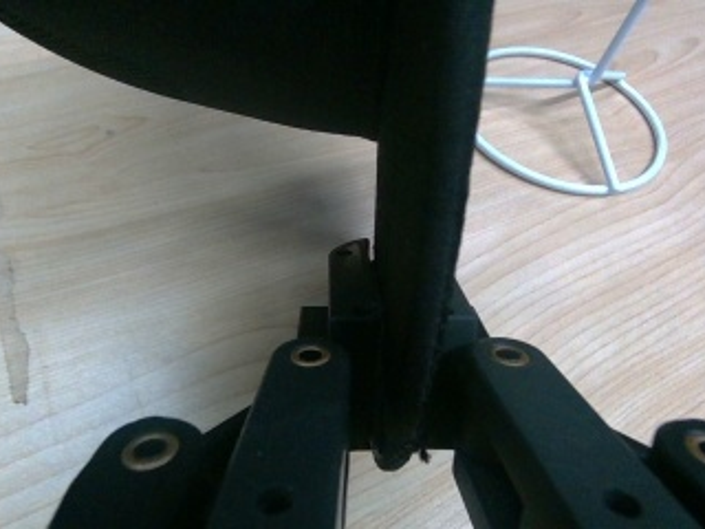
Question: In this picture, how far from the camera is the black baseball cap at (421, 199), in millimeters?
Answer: about 61 mm

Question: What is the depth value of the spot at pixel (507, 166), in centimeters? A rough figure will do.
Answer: about 27 cm

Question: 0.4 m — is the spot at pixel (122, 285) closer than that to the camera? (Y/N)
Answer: Y

